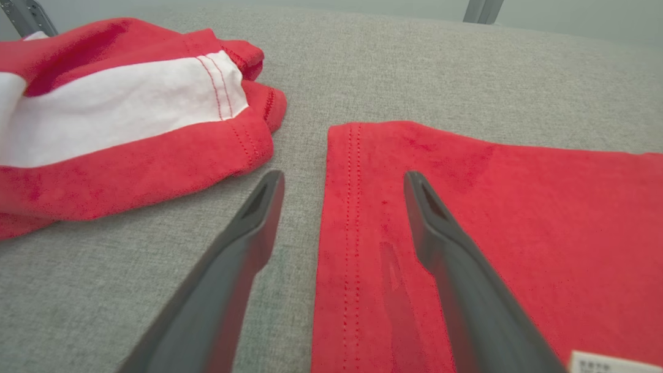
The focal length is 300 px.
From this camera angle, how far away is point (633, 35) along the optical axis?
56.1 centimetres

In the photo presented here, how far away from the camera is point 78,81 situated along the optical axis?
13.1cm

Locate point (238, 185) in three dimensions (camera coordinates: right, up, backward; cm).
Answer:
(-4.9, 0.1, -15.6)

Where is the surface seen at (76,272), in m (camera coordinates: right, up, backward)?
(-0.113, -0.038, -0.131)

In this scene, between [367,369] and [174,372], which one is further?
[367,369]

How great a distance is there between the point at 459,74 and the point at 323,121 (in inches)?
4.74

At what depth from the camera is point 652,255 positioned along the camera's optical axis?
132 millimetres

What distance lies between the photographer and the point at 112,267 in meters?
0.132

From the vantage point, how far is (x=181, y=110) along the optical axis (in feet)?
0.494

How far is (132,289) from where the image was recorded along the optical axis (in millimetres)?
127

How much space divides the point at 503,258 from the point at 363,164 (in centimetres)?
7.9

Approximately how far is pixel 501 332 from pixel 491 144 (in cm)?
13.9

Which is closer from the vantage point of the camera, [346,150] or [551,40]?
[346,150]

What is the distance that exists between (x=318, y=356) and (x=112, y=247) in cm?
10.5

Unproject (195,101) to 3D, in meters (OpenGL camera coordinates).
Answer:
(-0.071, 0.044, -0.152)

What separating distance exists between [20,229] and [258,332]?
0.396ft

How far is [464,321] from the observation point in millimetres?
64

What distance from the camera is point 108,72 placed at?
0.444 ft

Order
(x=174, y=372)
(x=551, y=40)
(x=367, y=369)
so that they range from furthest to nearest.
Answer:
(x=551, y=40) > (x=367, y=369) > (x=174, y=372)

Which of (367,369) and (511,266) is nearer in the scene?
(367,369)

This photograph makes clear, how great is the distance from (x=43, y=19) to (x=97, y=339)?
3.129ft

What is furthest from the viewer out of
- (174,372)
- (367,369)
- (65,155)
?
(65,155)

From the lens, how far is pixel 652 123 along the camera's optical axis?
193mm
